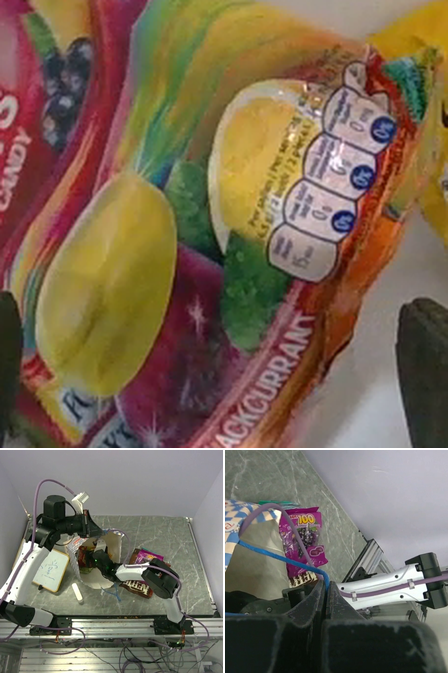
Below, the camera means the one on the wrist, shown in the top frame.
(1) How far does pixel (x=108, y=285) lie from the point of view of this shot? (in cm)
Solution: About 15.6 cm
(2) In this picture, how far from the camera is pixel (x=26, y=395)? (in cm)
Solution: About 17.6 cm
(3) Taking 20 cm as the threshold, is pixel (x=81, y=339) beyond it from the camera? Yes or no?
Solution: No
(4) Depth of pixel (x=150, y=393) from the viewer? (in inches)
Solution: About 6.2 in
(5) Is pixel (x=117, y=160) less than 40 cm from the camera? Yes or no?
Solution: Yes
